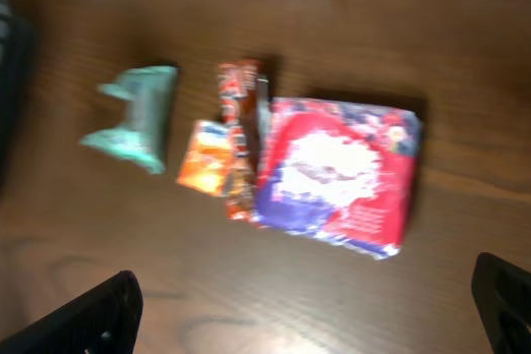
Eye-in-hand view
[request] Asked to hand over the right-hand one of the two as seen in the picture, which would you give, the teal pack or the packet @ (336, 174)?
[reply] the packet
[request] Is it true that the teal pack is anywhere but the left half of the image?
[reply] no
